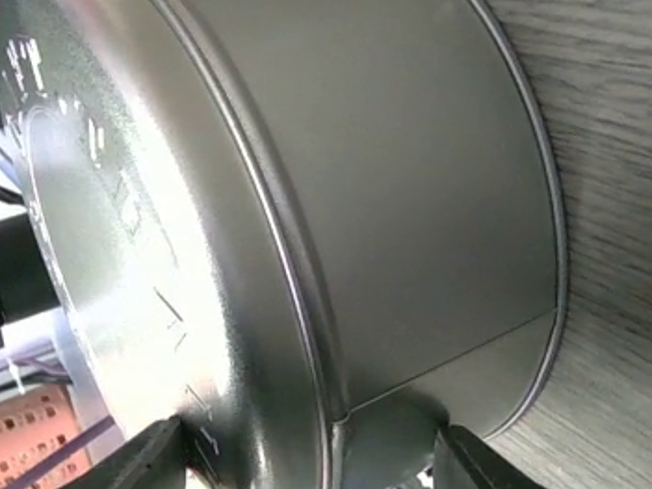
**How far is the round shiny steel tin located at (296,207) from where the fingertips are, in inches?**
2.2 inches.

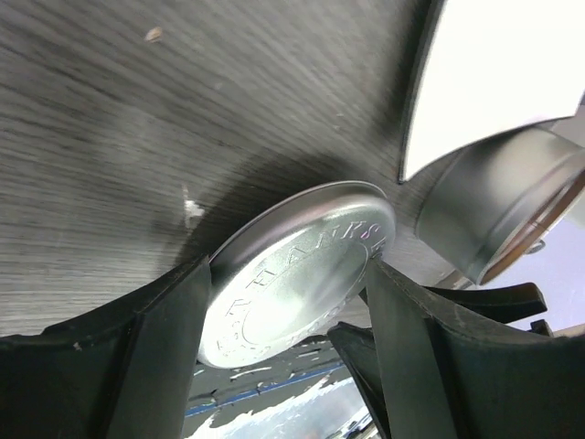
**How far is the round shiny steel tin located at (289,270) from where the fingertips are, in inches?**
0.7 inches.

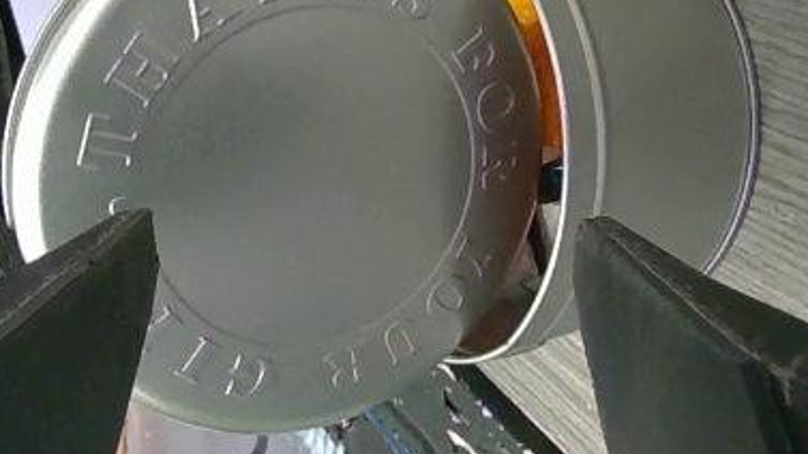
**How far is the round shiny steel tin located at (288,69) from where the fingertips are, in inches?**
1.9 inches.

